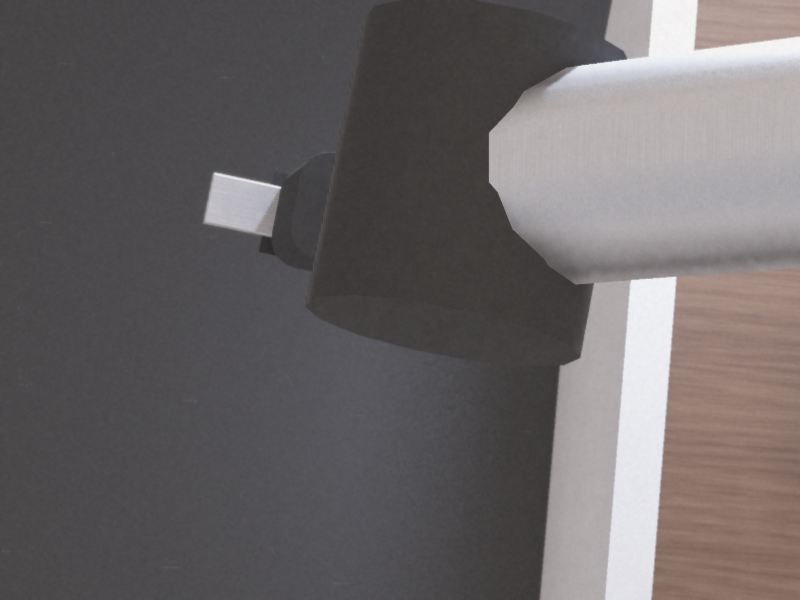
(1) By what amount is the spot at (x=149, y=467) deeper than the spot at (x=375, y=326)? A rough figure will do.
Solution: 149 centimeters
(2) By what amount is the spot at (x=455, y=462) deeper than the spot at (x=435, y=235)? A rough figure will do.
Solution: 153 centimeters
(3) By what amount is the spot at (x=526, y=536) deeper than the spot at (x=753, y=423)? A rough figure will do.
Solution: 92 centimeters
